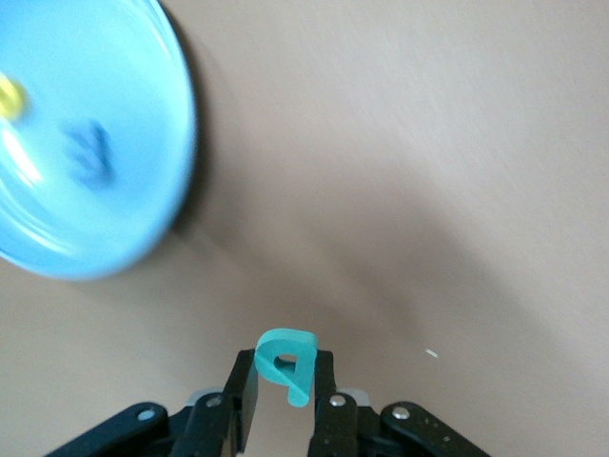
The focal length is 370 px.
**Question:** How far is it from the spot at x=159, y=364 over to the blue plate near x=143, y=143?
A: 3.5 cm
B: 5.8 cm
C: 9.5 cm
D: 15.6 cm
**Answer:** D

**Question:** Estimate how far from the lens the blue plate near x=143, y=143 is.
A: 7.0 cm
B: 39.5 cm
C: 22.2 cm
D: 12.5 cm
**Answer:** C

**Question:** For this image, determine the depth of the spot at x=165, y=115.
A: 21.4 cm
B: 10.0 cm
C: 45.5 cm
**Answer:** A

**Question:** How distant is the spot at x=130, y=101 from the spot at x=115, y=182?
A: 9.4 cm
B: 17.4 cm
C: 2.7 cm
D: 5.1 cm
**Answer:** D

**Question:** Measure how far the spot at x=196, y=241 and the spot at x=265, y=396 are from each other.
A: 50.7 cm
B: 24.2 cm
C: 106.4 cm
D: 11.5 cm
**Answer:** D

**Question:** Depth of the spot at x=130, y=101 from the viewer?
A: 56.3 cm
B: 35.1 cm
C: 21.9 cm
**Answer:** C

